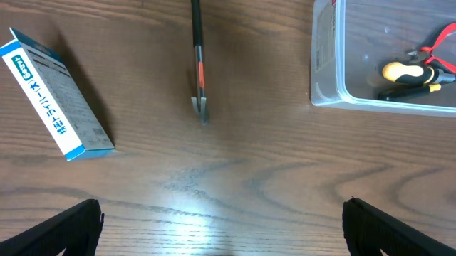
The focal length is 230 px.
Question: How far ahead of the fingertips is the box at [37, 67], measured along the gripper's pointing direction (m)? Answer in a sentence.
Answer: Along the gripper's pointing direction, the box at [37, 67] lies ahead of the fingertips by 0.168 metres.

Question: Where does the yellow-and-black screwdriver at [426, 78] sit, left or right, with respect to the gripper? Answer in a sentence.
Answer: Aligning the TCP with the yellow-and-black screwdriver at [426, 78] requires a shift to the right.

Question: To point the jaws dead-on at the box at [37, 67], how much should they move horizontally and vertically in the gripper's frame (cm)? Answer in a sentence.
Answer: The sideways and vertical offset from the gripper's axis to the box at [37, 67] is 19.8 centimetres to the left and 2.5 centimetres up.

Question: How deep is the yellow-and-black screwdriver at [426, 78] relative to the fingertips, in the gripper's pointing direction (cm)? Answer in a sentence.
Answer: Along where the gripper points, the separation between its tips and the yellow-and-black screwdriver at [426, 78] is 25.2 centimetres.

